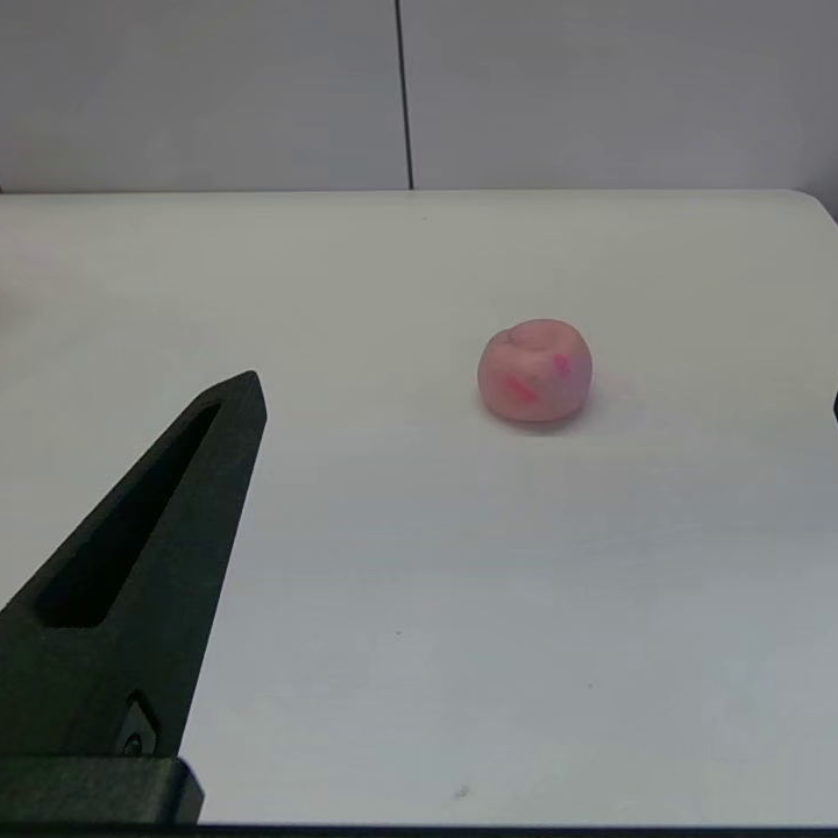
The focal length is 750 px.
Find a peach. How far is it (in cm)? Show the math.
Position in the image: (534, 371)
Endpoints: (477, 373), (591, 373)
Size in pixels = 591 - 477 = 114 px
Physical size ~ 6.1 cm
Distance = focal length * physical size / size in pixels = 750 * 6.1 / 114 = 40.1 cm
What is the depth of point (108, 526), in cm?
8.8
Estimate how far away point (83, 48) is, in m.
0.609
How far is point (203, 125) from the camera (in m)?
0.645
